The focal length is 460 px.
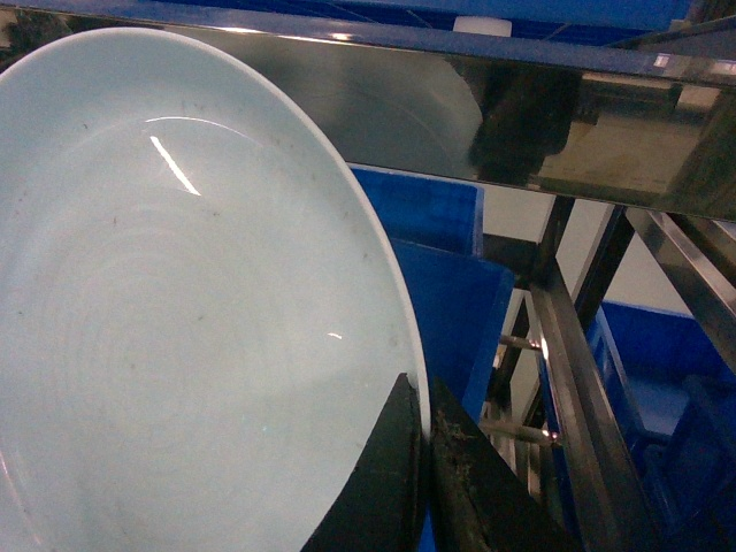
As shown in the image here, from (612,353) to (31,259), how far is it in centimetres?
96.9

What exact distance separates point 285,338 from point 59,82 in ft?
0.304

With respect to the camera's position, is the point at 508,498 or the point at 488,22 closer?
the point at 508,498

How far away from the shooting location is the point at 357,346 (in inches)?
3.95

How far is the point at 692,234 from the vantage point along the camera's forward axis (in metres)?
0.601

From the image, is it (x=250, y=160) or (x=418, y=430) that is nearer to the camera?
(x=418, y=430)

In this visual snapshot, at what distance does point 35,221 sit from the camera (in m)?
0.141

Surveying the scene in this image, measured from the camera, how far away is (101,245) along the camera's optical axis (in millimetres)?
135

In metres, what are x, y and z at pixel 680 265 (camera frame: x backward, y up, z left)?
(-0.570, 0.025, -0.382)

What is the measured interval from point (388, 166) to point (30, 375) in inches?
5.71

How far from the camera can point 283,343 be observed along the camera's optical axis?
0.376 feet

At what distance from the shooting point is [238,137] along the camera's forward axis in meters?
0.114

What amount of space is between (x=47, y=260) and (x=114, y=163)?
0.124 ft

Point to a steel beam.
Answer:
[552, 128]

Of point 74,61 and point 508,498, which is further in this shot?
point 74,61

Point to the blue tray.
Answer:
(449, 306)

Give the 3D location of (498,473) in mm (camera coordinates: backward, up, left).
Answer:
(-71, -29, -19)

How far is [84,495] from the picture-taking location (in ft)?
0.452

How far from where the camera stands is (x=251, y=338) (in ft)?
0.384
